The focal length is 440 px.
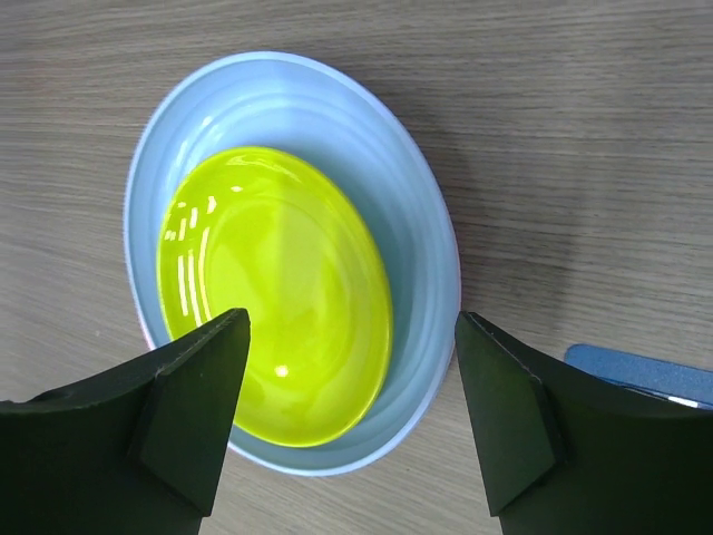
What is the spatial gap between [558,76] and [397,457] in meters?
0.19

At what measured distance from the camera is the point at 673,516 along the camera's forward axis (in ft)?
0.17

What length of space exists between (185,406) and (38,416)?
45 mm

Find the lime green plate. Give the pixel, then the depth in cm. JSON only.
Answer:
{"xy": [280, 302], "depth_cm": 22.2}

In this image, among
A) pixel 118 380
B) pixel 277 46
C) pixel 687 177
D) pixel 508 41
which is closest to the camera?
pixel 118 380

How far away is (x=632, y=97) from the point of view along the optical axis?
16.0cm

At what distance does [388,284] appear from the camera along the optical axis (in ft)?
0.58

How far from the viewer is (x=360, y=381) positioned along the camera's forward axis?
195 mm

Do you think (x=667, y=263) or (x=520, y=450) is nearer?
(x=520, y=450)

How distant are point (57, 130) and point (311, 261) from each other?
9.93 inches

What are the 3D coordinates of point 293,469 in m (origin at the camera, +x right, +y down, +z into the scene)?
(-0.032, 0.099, 0.212)

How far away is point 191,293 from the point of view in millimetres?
245

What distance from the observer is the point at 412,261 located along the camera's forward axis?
185mm

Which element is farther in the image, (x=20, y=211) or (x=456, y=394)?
(x=20, y=211)

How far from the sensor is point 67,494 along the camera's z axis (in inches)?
2.39

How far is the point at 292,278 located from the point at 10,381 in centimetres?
36.2

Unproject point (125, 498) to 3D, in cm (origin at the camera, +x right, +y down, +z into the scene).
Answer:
(-3.9, 3.9, 7.3)

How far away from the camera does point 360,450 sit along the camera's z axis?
0.20 metres

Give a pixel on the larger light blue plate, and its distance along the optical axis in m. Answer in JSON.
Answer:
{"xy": [335, 124], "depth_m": 0.191}
